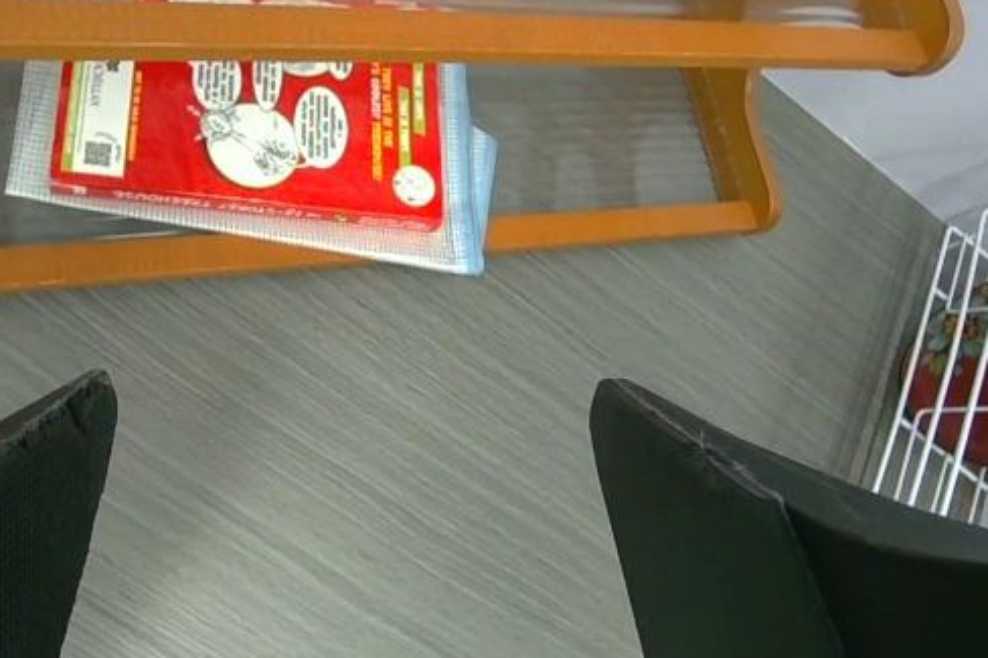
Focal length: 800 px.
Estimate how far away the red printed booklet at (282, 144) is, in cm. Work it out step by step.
Physical size ≈ 19.6 cm
Edges: (56, 139), (442, 148)
Size in pixels = √((442 - 56)² + (148 - 139)²) = 386 px
Distance = focal length · physical size / size in pixels = 800 · 19.6 / 386 = 40.6 cm
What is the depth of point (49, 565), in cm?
11.8
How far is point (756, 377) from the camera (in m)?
0.51
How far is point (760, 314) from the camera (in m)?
0.53
